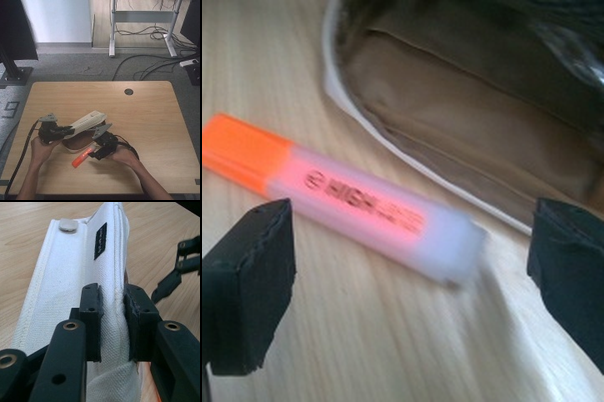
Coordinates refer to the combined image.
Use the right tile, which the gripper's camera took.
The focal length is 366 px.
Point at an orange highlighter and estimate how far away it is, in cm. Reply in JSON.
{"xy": [340, 200], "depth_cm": 13.2}
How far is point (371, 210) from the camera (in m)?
0.129
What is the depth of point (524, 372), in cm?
11.6
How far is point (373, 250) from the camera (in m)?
0.137
